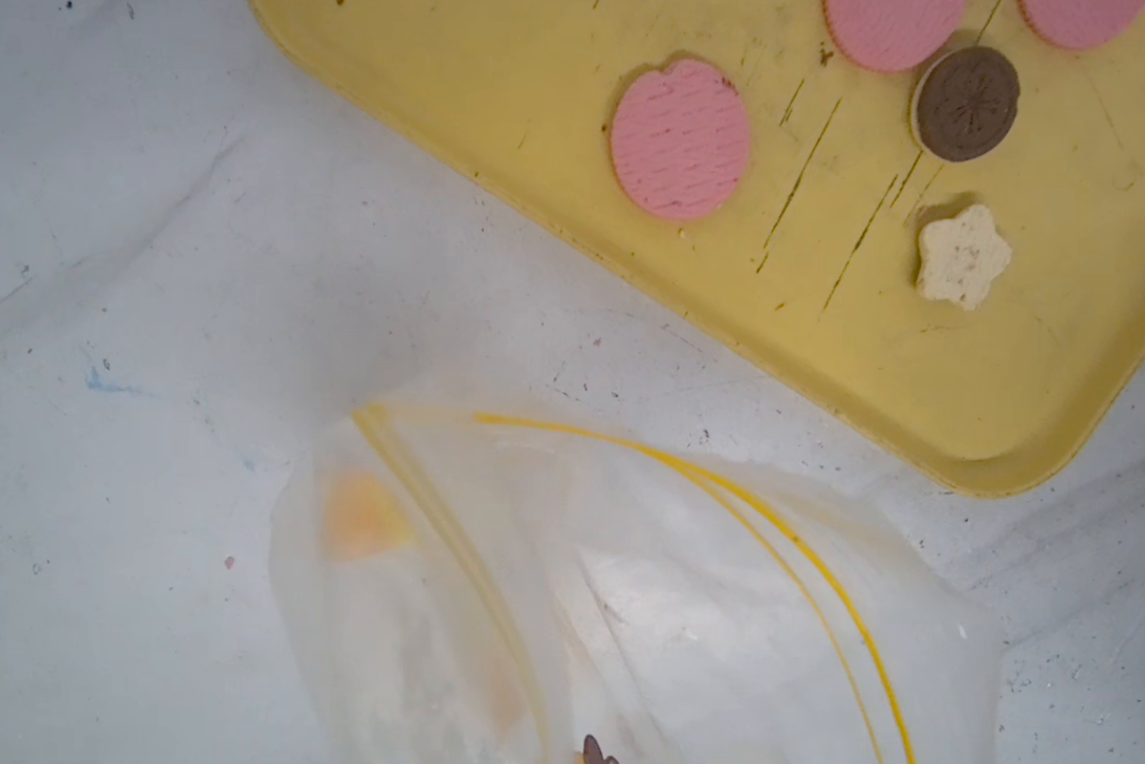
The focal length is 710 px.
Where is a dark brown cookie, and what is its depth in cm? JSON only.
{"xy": [967, 92], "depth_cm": 21.5}
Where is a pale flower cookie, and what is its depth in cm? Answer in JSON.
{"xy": [967, 254], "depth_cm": 22.7}
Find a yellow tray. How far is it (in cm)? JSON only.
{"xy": [485, 36], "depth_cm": 20.3}
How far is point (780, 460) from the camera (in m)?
0.249
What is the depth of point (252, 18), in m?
0.199
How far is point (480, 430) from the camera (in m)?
0.233
